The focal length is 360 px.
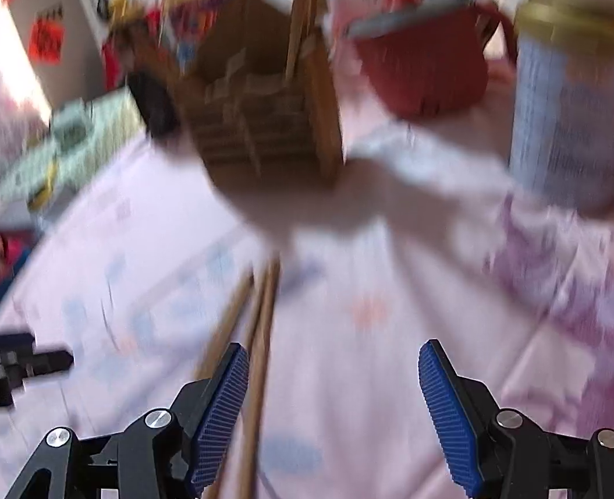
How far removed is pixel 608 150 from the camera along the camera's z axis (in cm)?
20.4

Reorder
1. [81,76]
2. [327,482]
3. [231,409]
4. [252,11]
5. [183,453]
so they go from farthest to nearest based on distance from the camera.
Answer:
[81,76], [252,11], [327,482], [231,409], [183,453]

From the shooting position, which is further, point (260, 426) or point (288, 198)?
point (288, 198)

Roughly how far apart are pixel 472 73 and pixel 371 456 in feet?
1.266

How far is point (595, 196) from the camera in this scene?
234 millimetres

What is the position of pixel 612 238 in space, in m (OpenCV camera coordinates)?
(0.253, -0.011, 0.218)

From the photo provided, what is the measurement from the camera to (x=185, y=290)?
0.967 ft

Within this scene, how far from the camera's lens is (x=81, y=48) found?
2225 mm

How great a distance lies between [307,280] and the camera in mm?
273

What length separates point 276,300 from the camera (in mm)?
266

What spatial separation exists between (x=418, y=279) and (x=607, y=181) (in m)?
0.196

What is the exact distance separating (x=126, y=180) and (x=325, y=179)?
32.2 centimetres

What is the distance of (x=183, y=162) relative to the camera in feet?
1.536

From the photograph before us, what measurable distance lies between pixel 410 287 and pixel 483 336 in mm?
64

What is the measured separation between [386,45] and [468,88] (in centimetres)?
11.0

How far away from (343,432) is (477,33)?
1.361 ft

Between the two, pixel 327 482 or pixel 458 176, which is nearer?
pixel 327 482

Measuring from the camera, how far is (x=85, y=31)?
2214 millimetres

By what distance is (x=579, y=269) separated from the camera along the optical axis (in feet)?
0.701

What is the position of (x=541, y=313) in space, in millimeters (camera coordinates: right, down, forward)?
(159, 43, 203)

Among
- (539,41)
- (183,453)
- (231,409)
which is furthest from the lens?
(539,41)

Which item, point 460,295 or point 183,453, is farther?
point 460,295

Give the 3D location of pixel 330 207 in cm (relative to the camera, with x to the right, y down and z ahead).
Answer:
(2.2, -3.8, 32.7)
